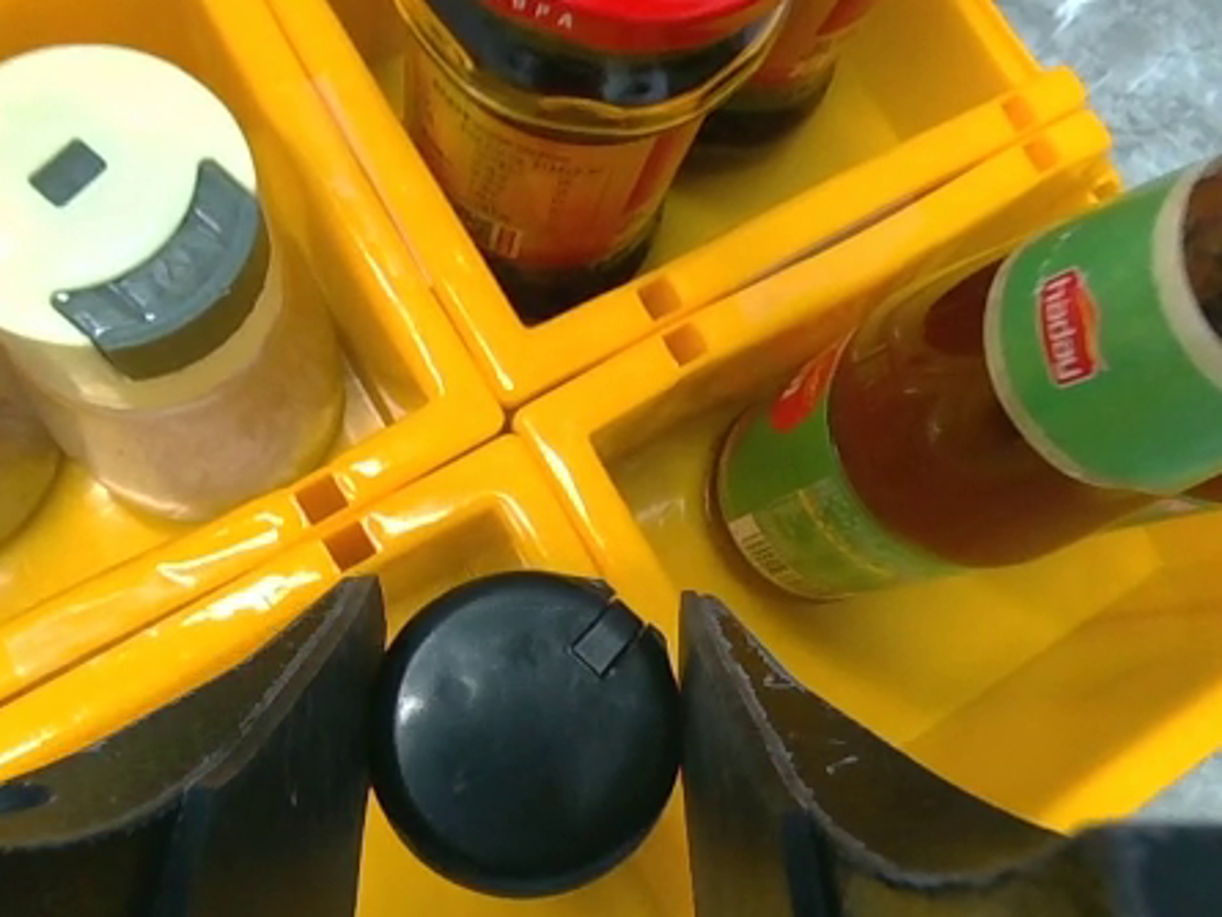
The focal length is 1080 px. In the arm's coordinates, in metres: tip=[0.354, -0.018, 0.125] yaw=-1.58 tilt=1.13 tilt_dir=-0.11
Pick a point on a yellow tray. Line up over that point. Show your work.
Yellow tray: at (935, 86)
Spot straight below the gripper: (538, 612)
Error right in the picture ≈ 0.114 m
Error up in the picture ≈ 0.149 m
Picture right, in the arm's axes = (cos(yaw), sin(yaw)) = (cos(-1.58), sin(-1.58)) = (-0.009, -1.000)
Picture up, in the arm's axes = (-sin(yaw), cos(yaw)) = (1.000, -0.009)
Move = error right × picture right + error up × picture up = 0.114 × (-0.009, -1.000) + 0.149 × (1.000, -0.009) = (0.148, -0.115) m
Goal = tip + move = (0.354, -0.018) + (0.148, -0.115) = (0.502, -0.133) m
Length of the move = √(0.148² + (-0.115)²) = 0.187 m
Lined up before the move (within 0.02 m)? 0.187 ≥ 0.02, so no
